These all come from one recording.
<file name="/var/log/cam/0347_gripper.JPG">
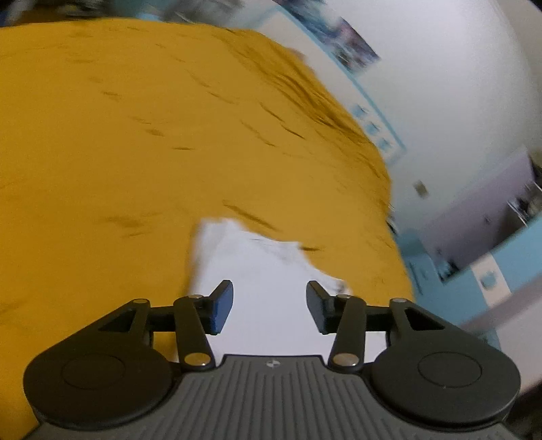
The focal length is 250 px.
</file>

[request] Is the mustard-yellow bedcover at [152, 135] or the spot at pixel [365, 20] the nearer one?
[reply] the mustard-yellow bedcover at [152, 135]
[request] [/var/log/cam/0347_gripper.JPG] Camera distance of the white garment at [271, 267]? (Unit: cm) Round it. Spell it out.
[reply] thirty-eight centimetres
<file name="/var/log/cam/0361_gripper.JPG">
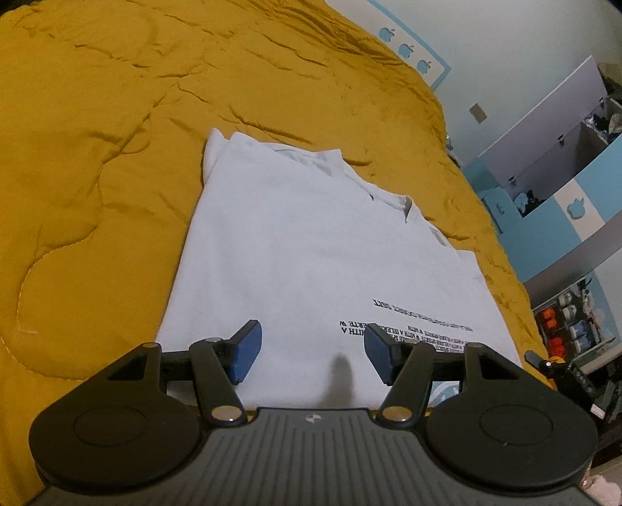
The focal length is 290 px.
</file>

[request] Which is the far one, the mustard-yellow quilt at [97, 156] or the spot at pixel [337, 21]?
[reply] the spot at pixel [337, 21]
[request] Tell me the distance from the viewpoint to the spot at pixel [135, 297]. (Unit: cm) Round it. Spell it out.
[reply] fourteen centimetres
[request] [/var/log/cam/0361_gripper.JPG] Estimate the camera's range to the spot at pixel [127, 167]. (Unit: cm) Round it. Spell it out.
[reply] seventeen centimetres
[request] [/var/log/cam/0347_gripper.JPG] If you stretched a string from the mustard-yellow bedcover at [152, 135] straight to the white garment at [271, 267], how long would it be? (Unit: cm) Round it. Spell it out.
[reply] twenty-eight centimetres
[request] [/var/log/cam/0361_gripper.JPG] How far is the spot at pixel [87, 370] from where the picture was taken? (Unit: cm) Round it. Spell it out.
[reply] eleven centimetres
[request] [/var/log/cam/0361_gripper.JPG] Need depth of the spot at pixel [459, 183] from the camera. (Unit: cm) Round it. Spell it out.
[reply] one hundred one centimetres
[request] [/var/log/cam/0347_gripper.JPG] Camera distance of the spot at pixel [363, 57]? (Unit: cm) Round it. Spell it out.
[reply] one hundred fifty-four centimetres
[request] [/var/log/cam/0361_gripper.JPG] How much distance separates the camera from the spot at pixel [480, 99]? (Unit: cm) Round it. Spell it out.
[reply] one hundred sixty-seven centimetres
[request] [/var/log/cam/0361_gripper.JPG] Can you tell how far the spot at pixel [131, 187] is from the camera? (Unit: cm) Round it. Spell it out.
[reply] seventeen centimetres
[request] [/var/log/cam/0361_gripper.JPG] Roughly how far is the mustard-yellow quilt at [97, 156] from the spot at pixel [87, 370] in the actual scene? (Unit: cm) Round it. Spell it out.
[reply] fifteen centimetres
